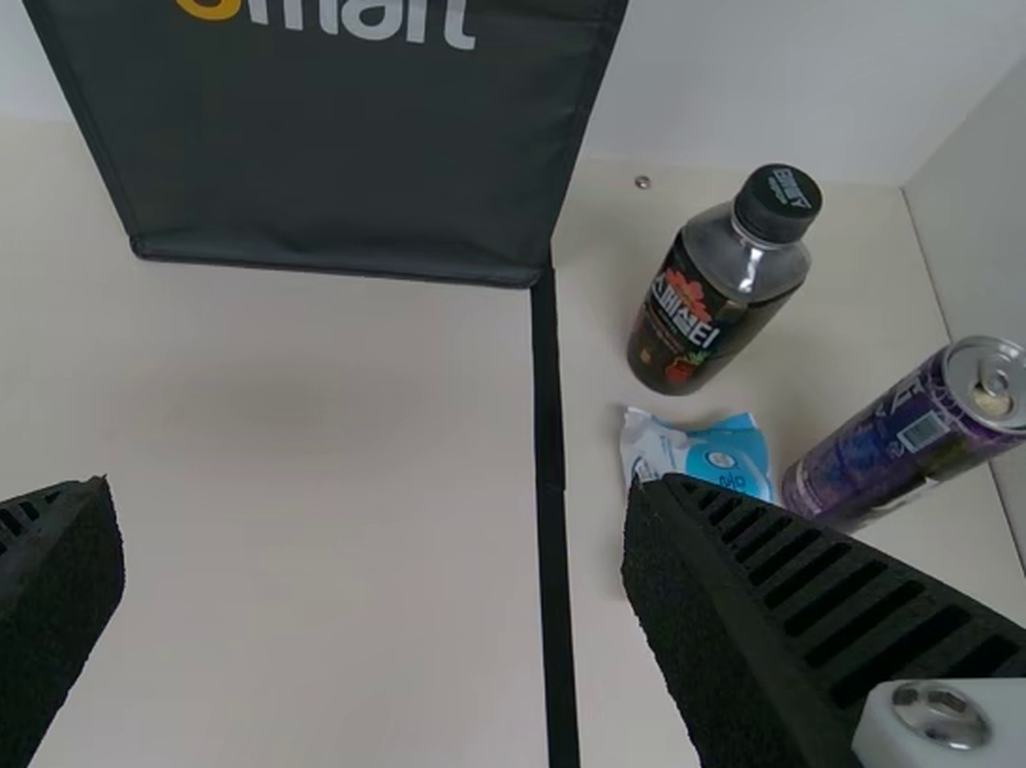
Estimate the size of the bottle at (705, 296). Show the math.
Real span ≈ 16.5 cm
Endpoints: (634, 375), (810, 180)
Apparent span = √((810 - 634)² + (375 - 180)²) = 263 px
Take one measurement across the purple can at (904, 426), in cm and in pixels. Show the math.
Real span ≈ 5.6 cm
Endpoints: (886, 391), (935, 486)
Apparent span = √((935 - 886)² + (486 - 391)²) = 107 px
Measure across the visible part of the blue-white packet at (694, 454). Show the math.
Real span ≈ 8.7 cm
Endpoints: (621, 451), (770, 458)
Apparent span = √((770 - 621)² + (458 - 451)²) = 149 px
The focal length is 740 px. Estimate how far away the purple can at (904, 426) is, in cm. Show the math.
Depth = focal length × real span / apparent span = 740 × 5.6 / 107 = 38.7 cm
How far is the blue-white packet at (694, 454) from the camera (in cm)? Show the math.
Depth = focal length × real span / apparent span = 740 × 8.7 / 149 = 43.2 cm
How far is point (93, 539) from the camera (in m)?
0.105
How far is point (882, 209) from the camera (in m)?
0.600
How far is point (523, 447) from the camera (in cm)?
48.2
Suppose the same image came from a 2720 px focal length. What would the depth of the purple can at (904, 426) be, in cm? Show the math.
Depth = focal length × real span / apparent span = 2720 × 5.6 / 107 = 142.4 cm
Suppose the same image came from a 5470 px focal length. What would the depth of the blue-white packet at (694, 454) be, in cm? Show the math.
Depth = focal length × real span / apparent span = 5470 × 8.7 / 149 = 319.4 cm
